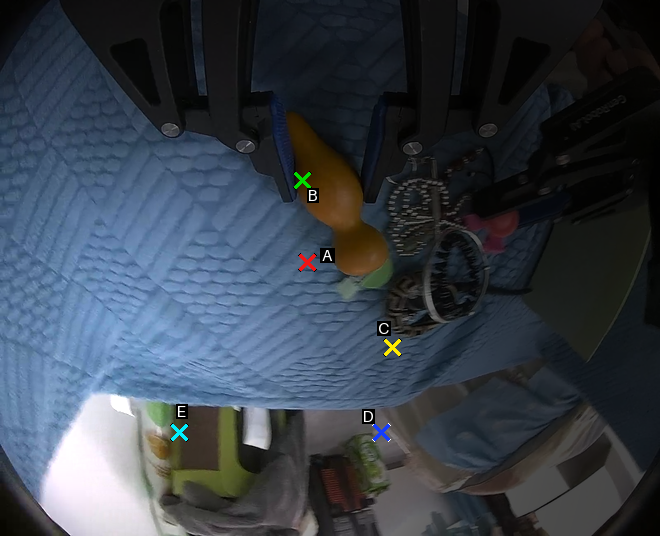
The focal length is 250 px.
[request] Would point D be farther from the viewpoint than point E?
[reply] yes
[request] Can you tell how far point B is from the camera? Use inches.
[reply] The depth is 4.2 inches.
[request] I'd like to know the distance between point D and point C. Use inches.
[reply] 56.1 inches or so.
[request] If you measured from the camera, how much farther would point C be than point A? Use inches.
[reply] Something like 1.9 inches.
